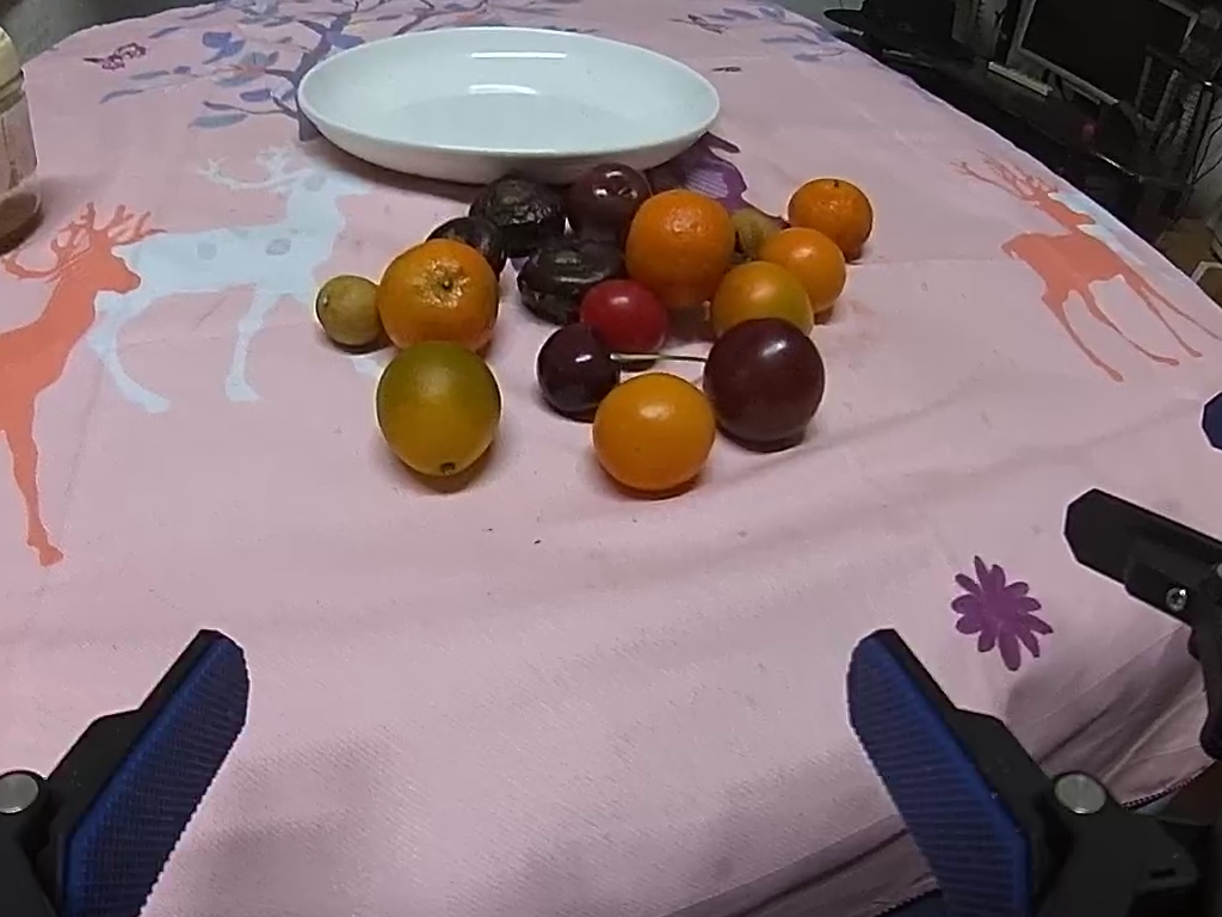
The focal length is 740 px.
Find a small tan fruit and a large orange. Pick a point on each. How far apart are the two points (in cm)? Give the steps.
Small tan fruit: at (346, 303), depth ≈ 25.6 cm
Large orange: at (438, 287), depth ≈ 24.4 cm
Offset in the image plane ≈ 3.6 cm
Depth offset = 25.6 − 24.4 = 1.2 cm
Total distance = √(offset in the image plane² + depth offset²) = √(3.6² + 1.2²) = 3.8 cm
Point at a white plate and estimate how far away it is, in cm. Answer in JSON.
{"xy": [458, 104], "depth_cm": 45.2}
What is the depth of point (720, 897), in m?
0.138
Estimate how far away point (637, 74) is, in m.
0.475
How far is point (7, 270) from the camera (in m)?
0.300
